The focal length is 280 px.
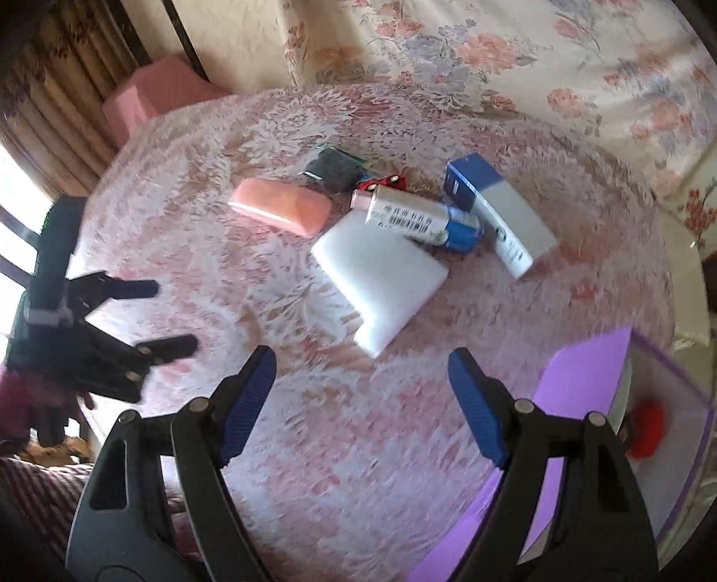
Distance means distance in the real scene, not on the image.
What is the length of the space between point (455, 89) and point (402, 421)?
2.362ft

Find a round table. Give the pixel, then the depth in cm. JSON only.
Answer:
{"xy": [278, 448], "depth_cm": 22.4}

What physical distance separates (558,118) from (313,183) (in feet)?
2.12

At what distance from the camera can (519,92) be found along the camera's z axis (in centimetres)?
46.3

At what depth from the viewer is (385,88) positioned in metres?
0.42

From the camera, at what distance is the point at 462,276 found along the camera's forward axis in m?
0.27

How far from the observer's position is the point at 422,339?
24.9cm

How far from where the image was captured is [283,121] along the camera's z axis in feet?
1.36

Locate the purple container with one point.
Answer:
[583, 385]

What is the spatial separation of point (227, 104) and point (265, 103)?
112mm

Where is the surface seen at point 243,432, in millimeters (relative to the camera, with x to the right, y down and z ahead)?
(-39, 48, 75)

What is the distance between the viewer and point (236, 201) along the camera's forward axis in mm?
309

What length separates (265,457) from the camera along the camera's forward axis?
0.728ft

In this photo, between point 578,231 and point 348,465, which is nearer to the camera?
point 348,465

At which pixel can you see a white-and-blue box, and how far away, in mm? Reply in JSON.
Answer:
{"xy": [509, 220], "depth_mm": 237}

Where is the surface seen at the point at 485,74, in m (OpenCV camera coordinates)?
(0.293, -0.502, 0.462)

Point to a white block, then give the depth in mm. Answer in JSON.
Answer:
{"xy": [381, 278], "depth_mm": 244}

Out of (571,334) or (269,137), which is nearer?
(571,334)

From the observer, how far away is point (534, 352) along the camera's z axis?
0.750 feet

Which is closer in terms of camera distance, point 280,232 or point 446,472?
point 446,472

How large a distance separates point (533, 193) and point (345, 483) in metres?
0.40

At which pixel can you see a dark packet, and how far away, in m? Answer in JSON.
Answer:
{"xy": [334, 173], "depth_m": 0.316}
